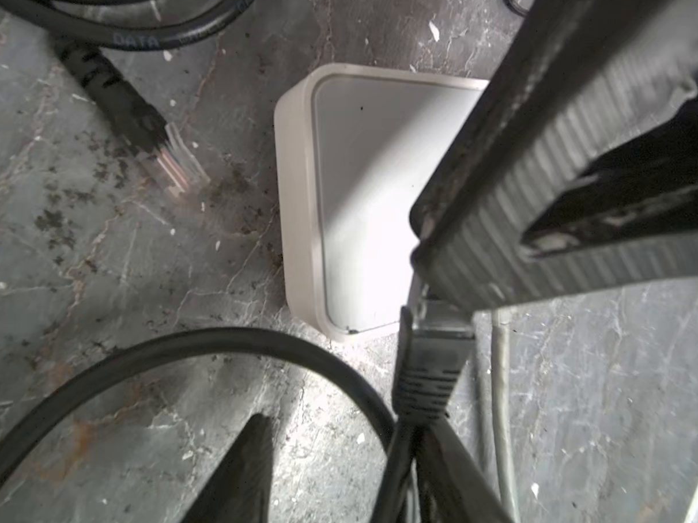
Operator: Would moving the gripper leftward in the image take it from the gripped plug located at x=431, y=363 toward the loose plug located at x=144, y=129?
Robot: yes
Operator: Which would survive longer if the image were gradually cropped from the right: the loose plug located at x=144, y=129 or the gripped plug located at x=431, y=363?
Robot: the loose plug
